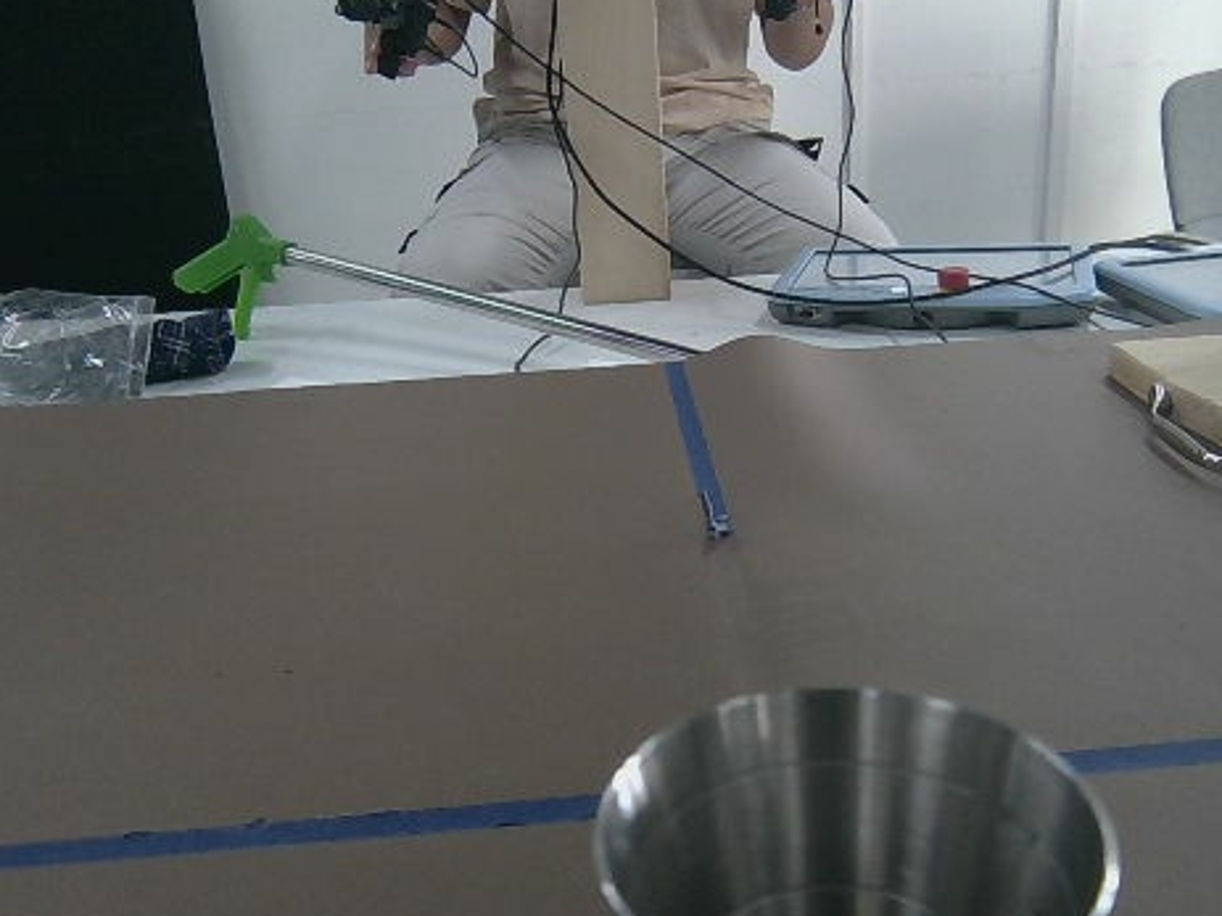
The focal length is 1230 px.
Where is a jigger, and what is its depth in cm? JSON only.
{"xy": [856, 875], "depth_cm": 13.8}
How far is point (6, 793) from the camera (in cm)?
33.0
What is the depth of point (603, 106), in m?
1.132
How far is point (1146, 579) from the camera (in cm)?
41.0
